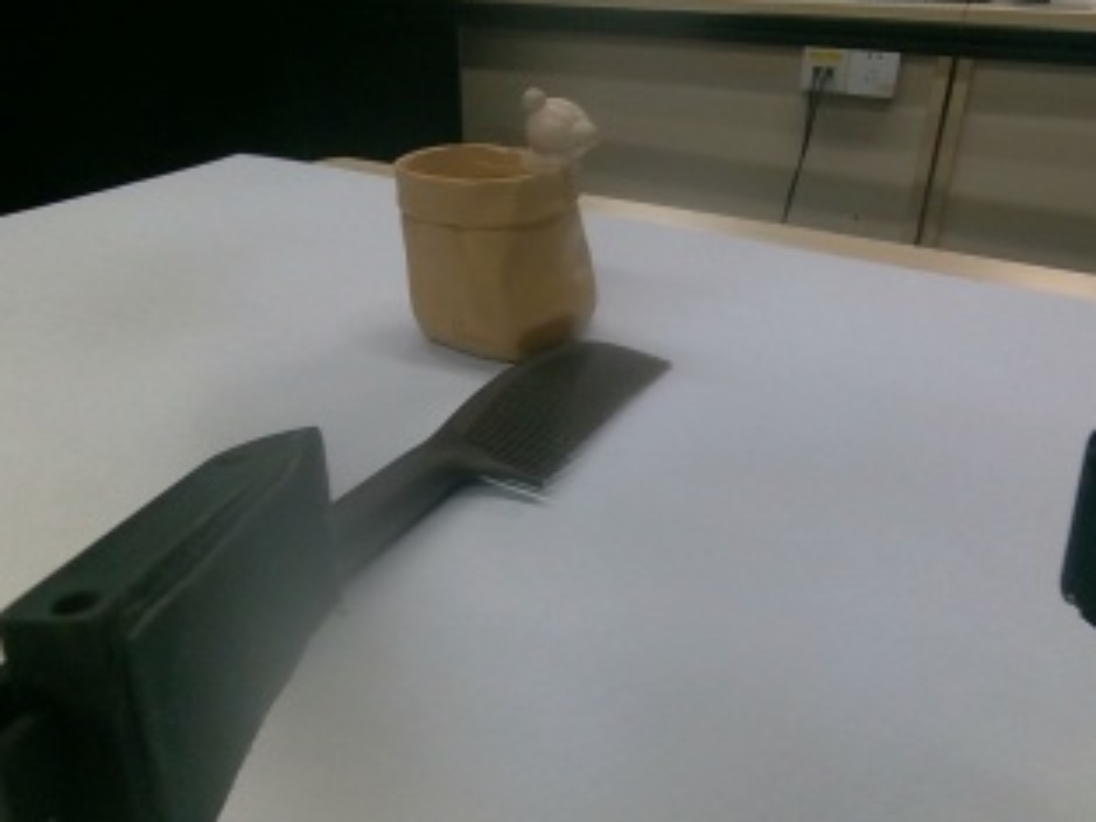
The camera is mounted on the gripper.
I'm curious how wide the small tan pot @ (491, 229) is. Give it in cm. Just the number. 7.6
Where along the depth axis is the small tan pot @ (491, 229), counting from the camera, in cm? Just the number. 30.1
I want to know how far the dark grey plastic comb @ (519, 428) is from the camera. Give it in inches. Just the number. 10.7
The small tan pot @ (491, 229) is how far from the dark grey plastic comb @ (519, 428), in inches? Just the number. 3.3
